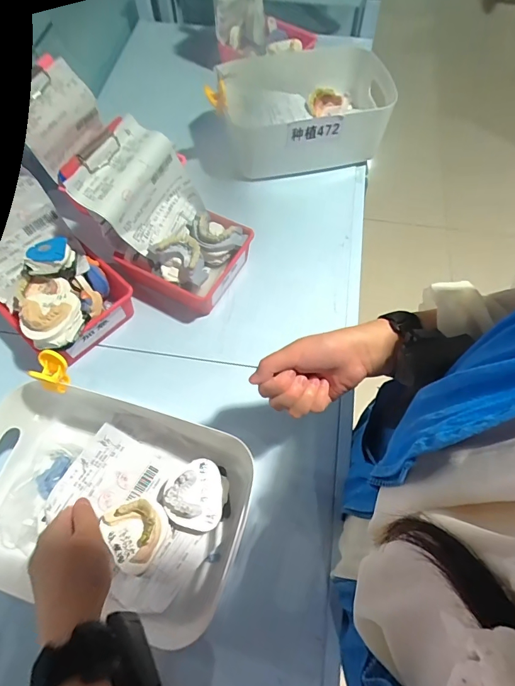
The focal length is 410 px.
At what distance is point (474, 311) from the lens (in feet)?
1.296

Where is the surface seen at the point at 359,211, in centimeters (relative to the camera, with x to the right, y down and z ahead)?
(20.1, -26.0, 80.0)

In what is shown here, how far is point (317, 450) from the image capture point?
55.7cm

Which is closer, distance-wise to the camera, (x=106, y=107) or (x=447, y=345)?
(x=447, y=345)

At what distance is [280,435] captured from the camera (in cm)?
56.3

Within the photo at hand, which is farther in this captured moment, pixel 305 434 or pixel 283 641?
pixel 305 434

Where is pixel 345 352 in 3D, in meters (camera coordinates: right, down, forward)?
(0.086, 0.009, 0.395)

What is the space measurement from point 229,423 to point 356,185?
54.9 centimetres

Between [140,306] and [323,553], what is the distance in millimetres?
453

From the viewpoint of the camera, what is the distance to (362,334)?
0.399m

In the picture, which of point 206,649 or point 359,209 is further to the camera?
point 359,209

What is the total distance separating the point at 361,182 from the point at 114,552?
75.8cm

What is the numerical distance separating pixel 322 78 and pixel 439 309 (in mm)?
735

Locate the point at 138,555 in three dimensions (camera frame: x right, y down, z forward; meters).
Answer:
(-0.131, 0.234, 0.446)

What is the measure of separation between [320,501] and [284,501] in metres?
0.048

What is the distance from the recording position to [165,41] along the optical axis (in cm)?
101.4

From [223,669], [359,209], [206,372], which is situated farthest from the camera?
[359,209]

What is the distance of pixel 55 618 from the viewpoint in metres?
0.282

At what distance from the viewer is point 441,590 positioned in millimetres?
206

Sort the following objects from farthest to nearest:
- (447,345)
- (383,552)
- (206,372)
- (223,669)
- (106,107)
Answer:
1. (106,107)
2. (206,372)
3. (223,669)
4. (447,345)
5. (383,552)

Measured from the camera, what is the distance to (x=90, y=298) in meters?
0.598

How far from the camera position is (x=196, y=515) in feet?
1.564

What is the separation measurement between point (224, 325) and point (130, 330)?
5.88 inches
